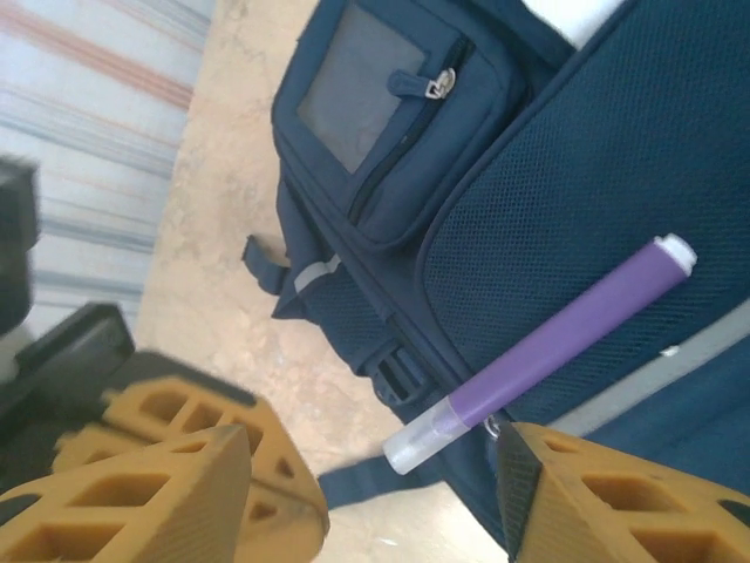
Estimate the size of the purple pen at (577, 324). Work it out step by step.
Real size ≈ 13.7 cm
Endpoints: (388, 458), (688, 246)
Apparent size = √((688 − 388)² + (458 − 246)²) = 367 px
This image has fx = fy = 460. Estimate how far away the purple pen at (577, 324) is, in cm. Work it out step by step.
Distance = focal length × real size ÷ apparent size = 460 × 13.7 ÷ 367 = 17.2 cm
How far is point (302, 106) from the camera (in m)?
0.310
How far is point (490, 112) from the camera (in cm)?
20.6
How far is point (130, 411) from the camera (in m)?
0.121
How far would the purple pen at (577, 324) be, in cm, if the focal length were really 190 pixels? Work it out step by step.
Distance = focal length × real size ÷ apparent size = 190 × 13.7 ÷ 367 = 7.1 cm
